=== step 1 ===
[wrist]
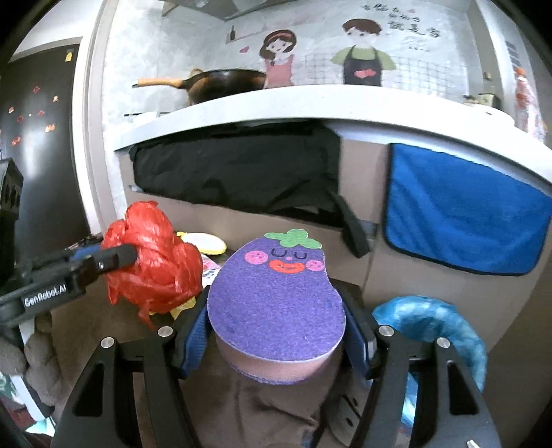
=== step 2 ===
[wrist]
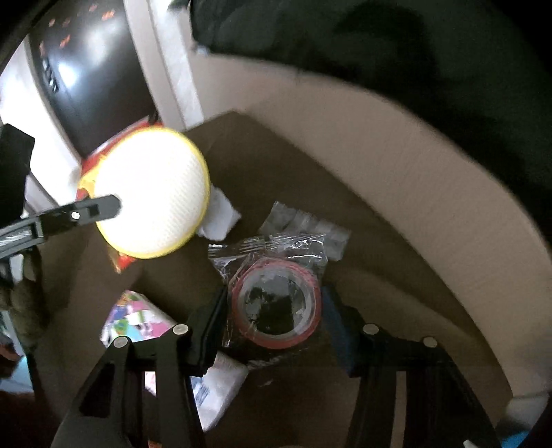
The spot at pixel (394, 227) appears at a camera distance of 17.8 cm.
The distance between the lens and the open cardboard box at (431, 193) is 12.8 cm.
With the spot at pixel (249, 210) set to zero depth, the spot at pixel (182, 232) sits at -3.3 cm.
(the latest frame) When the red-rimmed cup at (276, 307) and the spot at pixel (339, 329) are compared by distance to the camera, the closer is the spot at pixel (339, 329).
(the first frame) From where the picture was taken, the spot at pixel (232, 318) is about 8.7 cm away.
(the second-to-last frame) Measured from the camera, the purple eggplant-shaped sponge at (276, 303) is 9.5 cm away.
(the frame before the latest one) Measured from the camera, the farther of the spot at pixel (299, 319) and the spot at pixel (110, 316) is the spot at pixel (110, 316).
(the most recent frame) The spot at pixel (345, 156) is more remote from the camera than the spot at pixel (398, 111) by 7.9 cm.
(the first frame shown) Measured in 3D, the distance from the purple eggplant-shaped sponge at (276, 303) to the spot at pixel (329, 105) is 28.0 cm.
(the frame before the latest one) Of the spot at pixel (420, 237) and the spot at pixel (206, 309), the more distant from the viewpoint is the spot at pixel (420, 237).
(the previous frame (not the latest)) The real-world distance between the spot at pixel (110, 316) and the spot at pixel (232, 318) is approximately 36.2 cm.
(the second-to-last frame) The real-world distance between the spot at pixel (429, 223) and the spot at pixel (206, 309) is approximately 31.6 cm.
